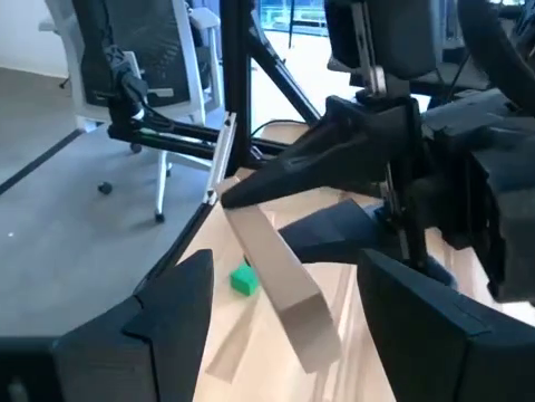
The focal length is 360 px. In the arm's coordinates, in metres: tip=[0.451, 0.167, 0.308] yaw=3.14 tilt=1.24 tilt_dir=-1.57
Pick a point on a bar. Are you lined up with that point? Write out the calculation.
Bar: pixel (299, 307)
Where the gripper would land if it went straight down: (286, 300)
Error right in the image ≈ 0.004 m
Error up in the image ≈ -0.002 m
Image right, in the arm's axes = (cos(yaw), sin(yaw)) = (cos(3.14), sin(3.14)) = (-1.000, 0.002)
Image up, in the arm's axes = (-sin(yaw), cos(yaw)) = (-0.002, -1.000)
Move = error right * image right + error up * image up = 0.004 * (-1.000, 0.002) + (-0.002) * (-0.002, -1.000) = (-0.004, 0.002) m
Goal = tip + move = (0.451, 0.167) + (-0.004, 0.002) = (0.447, 0.169) m
Length of the move = sqrt((-0.004)^2 + 0.002^2) = 0.004 m
Lined up (within 0.02 m)? 0.004 < 0.02, so yes
